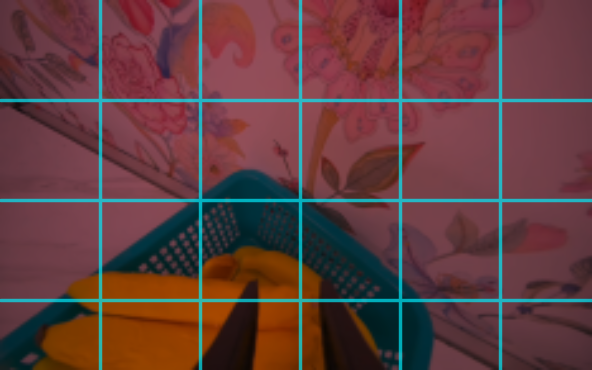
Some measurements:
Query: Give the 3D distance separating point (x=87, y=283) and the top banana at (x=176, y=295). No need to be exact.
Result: 3 inches
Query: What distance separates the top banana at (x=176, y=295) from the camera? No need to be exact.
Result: 6 inches
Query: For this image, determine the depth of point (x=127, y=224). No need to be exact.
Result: 13 inches
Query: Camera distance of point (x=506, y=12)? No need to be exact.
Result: 5 inches
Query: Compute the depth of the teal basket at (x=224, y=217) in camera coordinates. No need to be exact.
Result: 11 inches
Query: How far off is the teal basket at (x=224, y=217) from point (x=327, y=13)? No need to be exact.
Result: 9 inches
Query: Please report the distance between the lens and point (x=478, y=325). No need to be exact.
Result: 11 inches
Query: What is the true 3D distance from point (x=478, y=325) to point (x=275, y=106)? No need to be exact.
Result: 15 inches
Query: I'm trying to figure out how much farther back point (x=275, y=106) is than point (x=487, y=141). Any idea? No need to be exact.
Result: 2 inches
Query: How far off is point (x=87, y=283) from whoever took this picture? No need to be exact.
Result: 6 inches
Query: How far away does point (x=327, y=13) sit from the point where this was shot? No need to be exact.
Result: 6 inches
